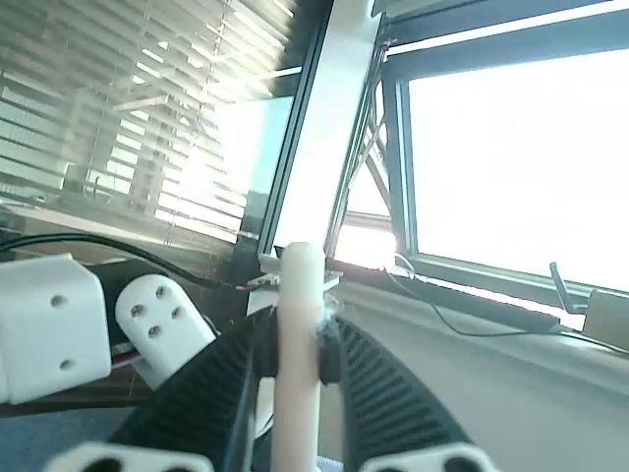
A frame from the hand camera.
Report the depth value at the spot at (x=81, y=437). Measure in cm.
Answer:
58.8 cm from the camera.
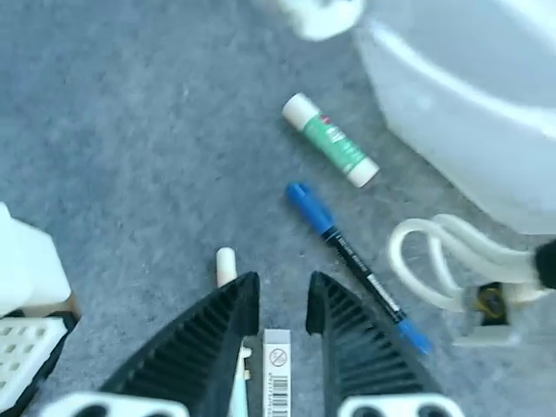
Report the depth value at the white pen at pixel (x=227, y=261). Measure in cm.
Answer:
25.2 cm from the camera.
